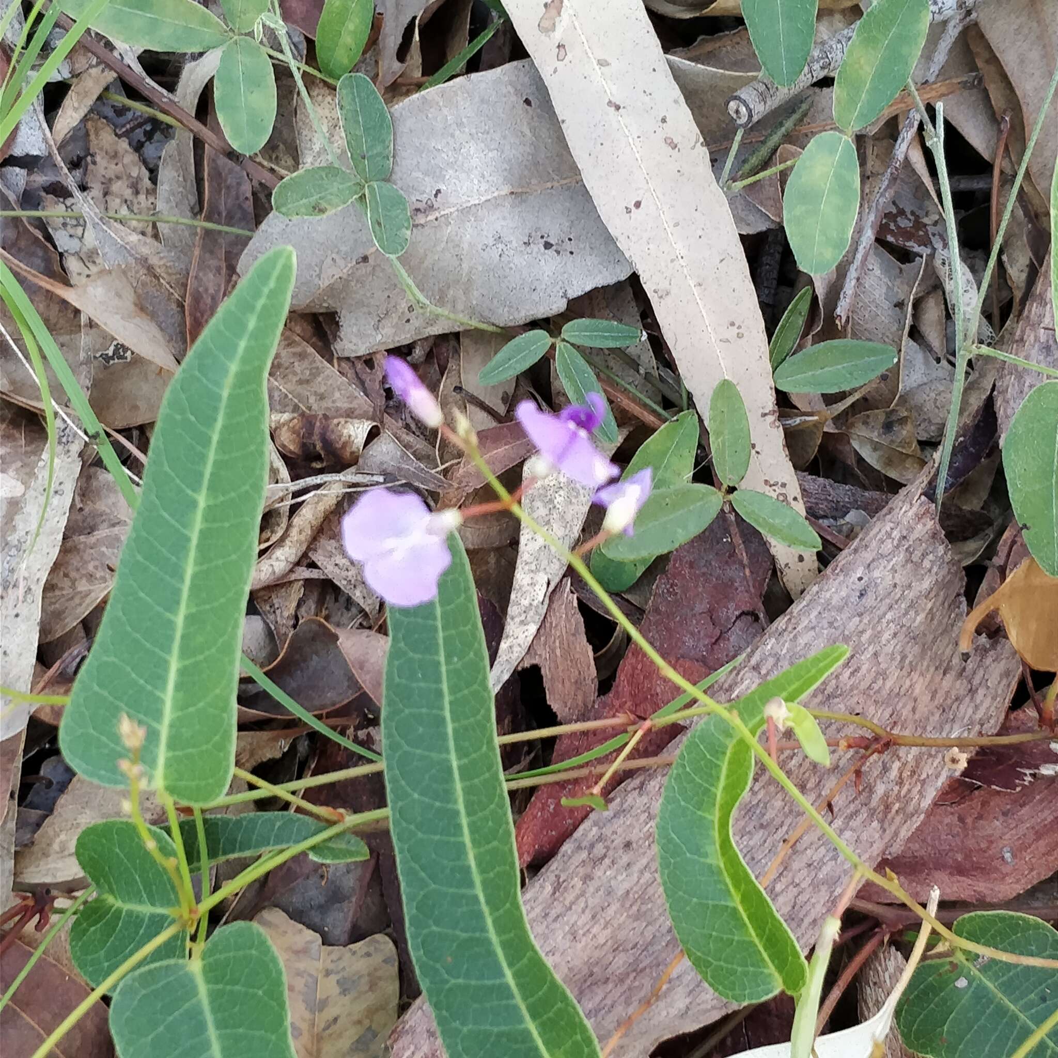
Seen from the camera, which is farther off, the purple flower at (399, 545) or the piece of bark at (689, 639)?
The piece of bark
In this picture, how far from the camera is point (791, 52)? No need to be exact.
0.28 m
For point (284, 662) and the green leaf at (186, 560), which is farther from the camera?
Point (284, 662)
